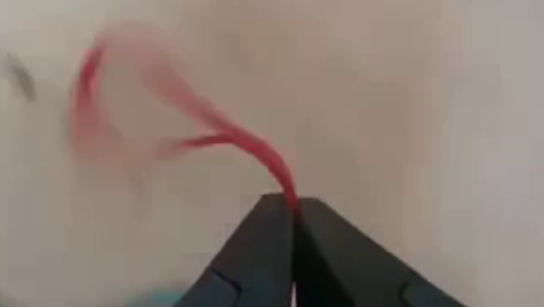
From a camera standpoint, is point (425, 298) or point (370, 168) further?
point (370, 168)

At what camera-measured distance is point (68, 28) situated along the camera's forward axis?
131 mm

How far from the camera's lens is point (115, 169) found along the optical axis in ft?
0.456

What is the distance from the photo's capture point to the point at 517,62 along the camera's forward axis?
0.144 m

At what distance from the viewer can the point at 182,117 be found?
0.453 feet

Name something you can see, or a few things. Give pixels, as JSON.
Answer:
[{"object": "red band", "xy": [135, 109]}]

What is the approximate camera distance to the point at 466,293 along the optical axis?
0.511 feet

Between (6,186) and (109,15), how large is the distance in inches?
1.87

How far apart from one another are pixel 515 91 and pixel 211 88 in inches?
2.91

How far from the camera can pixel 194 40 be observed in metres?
0.134

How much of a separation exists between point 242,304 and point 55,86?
8.8cm

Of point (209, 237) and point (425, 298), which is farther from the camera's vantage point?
point (209, 237)

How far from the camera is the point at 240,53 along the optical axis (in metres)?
0.136

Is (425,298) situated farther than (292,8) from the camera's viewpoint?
No

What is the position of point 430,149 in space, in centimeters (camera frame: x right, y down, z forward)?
(3.9, -0.1, 14.6)

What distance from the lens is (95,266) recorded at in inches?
5.66

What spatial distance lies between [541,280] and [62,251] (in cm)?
12.2

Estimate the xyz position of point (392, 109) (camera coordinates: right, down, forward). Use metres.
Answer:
(0.029, -0.011, 0.143)
